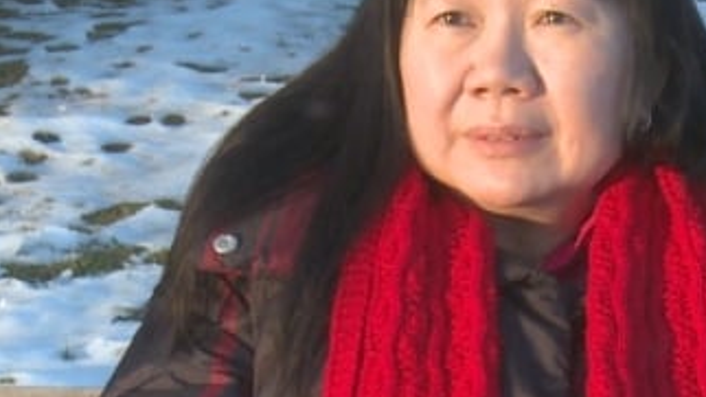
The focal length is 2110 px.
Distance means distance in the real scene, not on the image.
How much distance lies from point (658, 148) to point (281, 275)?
481 mm

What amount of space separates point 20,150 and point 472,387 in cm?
567

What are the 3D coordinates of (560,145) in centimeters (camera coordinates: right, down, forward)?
(25, -6, 249)

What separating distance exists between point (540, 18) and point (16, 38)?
25.1ft

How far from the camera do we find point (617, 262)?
8.05ft

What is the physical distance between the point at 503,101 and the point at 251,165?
349 millimetres

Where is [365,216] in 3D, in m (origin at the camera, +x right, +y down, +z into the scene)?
(0.01, 0.02, 2.55)

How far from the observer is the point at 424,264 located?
2.50 meters

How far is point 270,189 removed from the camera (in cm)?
260

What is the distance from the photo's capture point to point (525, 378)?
7.98 ft

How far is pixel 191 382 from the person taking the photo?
98.1 inches

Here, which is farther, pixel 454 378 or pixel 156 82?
pixel 156 82

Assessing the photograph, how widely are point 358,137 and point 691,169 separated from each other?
41 centimetres

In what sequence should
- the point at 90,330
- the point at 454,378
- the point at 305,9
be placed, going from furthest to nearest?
the point at 305,9, the point at 90,330, the point at 454,378

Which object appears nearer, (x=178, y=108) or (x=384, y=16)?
(x=384, y=16)

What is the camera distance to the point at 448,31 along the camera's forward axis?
2528 millimetres

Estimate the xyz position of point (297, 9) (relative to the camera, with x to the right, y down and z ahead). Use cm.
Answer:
(-28, -93, 1043)

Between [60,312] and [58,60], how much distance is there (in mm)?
3597

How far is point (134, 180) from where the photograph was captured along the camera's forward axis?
24.5 ft

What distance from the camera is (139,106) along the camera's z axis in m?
8.55

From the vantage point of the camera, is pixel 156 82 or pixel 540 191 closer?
pixel 540 191

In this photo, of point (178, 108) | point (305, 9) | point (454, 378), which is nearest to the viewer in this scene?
point (454, 378)

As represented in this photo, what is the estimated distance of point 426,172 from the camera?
2587mm
